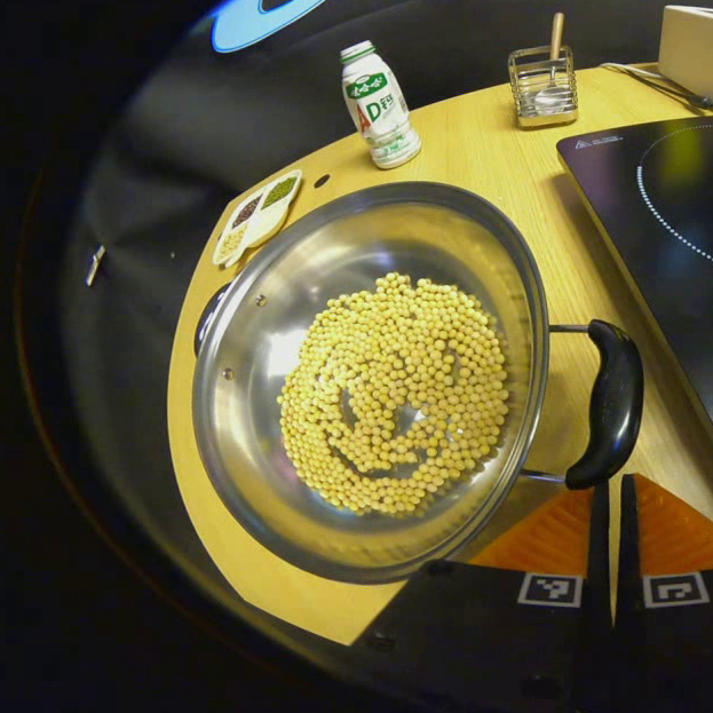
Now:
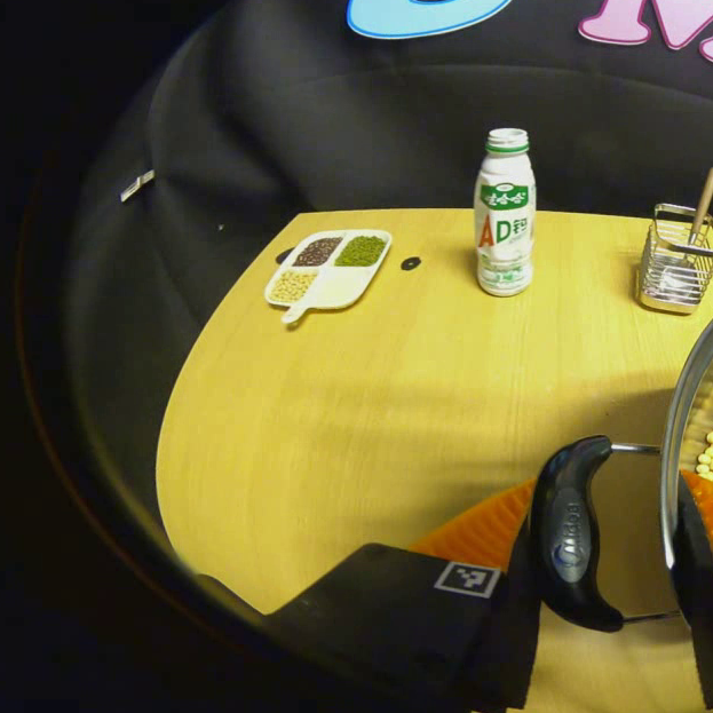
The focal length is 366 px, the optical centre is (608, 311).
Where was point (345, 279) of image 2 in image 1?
[269, 214]
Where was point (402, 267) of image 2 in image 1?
[315, 186]
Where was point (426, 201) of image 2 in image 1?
[330, 140]
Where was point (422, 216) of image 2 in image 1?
[329, 149]
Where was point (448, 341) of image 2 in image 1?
hidden
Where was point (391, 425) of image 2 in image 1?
hidden
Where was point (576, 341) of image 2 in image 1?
[463, 176]
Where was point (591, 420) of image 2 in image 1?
hidden
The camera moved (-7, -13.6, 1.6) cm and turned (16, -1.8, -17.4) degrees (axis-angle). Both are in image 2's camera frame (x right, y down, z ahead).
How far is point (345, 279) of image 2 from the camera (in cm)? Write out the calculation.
Same point in image 1: (269, 214)
Lens distortion: too large to triangulate
Depth by eye ≈ 35.9 cm
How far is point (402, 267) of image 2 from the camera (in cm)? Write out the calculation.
Same point in image 1: (315, 186)
Lens distortion: too large to triangulate
Depth by eye ≈ 42.1 cm
